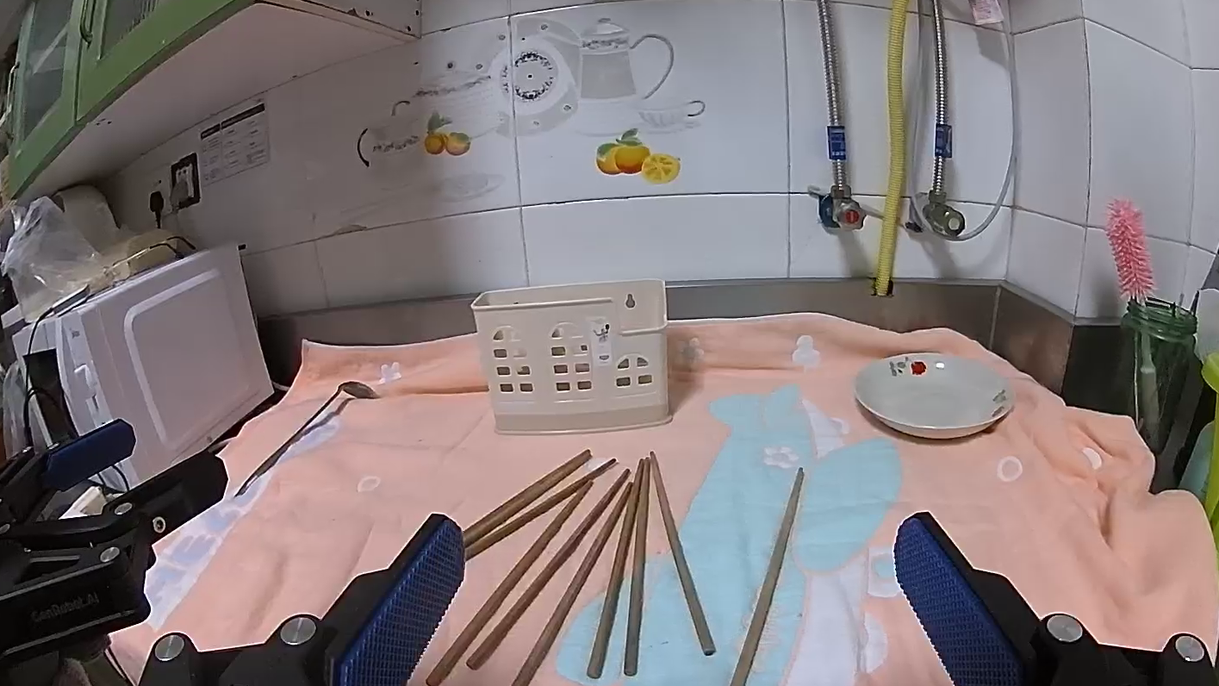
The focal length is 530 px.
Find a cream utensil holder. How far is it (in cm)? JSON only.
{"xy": [575, 353], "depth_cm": 51.5}
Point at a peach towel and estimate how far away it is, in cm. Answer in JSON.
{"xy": [977, 508], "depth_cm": 38.0}
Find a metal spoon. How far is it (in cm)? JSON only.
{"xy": [357, 390], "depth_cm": 59.9}
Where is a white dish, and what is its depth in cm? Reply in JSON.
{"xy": [934, 398], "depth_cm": 55.6}
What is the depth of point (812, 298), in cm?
63.8
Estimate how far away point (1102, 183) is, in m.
0.413
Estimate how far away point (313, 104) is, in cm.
54.5
